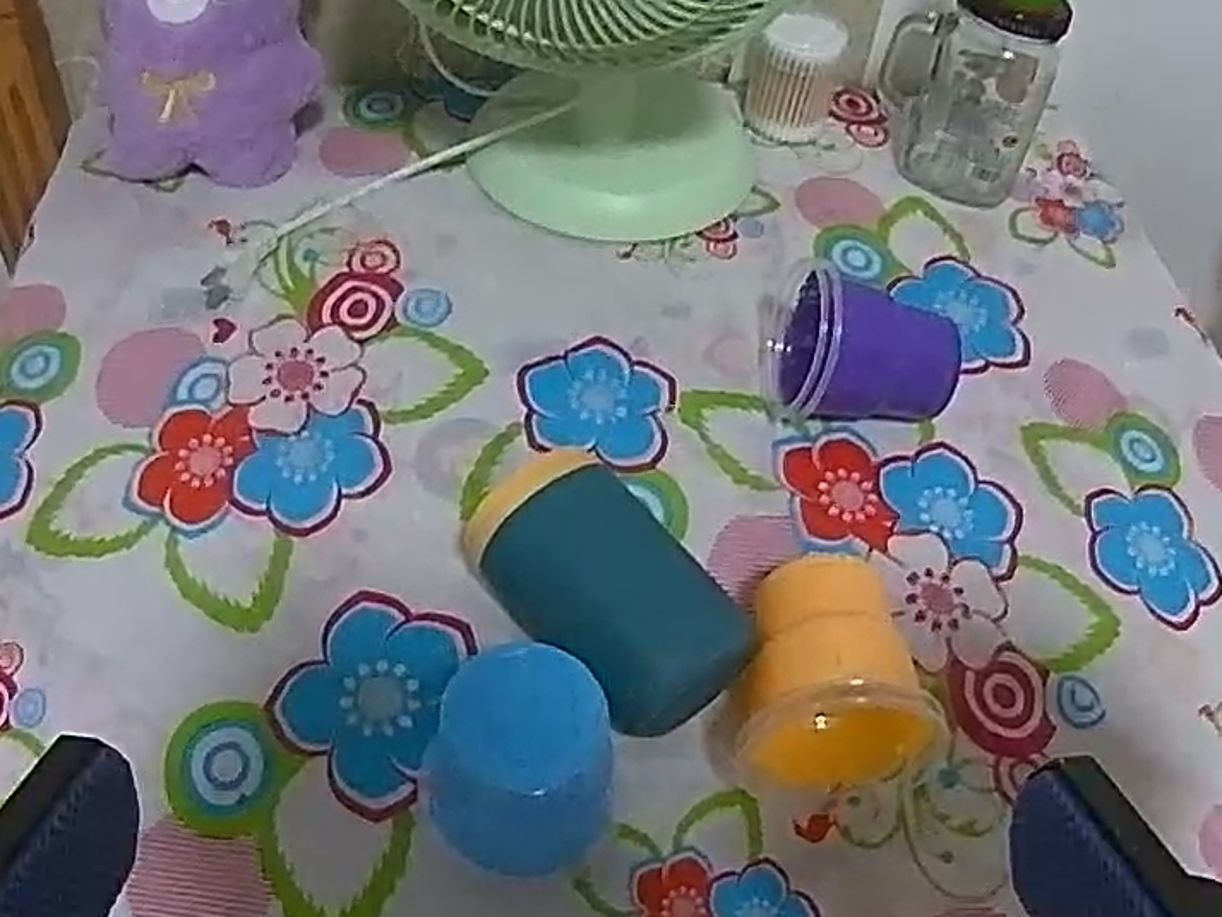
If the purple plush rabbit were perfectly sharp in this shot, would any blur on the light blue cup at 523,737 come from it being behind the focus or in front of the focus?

In front of the focus.

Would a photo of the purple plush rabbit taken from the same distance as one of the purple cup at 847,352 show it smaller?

No.

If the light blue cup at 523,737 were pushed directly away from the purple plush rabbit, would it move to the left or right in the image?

Right.

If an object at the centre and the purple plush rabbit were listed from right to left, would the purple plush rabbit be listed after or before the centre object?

After.

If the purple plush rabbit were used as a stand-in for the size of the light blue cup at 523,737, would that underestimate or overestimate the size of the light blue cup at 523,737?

Overestimate.

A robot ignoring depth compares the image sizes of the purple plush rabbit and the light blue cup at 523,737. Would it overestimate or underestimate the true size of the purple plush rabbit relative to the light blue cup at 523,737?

Underestimate.

